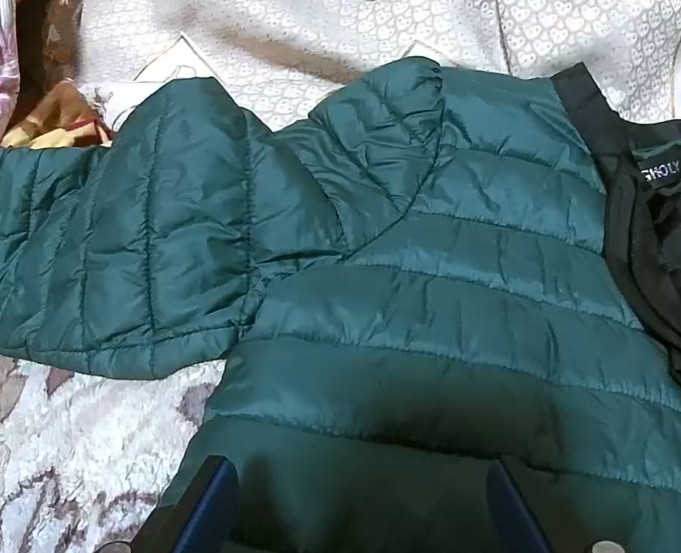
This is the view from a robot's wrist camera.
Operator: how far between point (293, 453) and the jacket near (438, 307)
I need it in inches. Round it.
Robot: Roughly 4 inches.
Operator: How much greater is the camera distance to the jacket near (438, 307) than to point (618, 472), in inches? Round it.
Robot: Roughly 3 inches.
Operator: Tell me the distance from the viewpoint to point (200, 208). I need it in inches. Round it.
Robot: Roughly 8 inches.
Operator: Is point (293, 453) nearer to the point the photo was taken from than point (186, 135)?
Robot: Yes.
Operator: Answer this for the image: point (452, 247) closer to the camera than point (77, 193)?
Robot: Yes.
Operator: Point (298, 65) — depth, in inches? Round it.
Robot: Roughly 13 inches.
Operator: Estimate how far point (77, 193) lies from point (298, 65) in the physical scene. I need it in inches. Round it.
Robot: Roughly 7 inches.
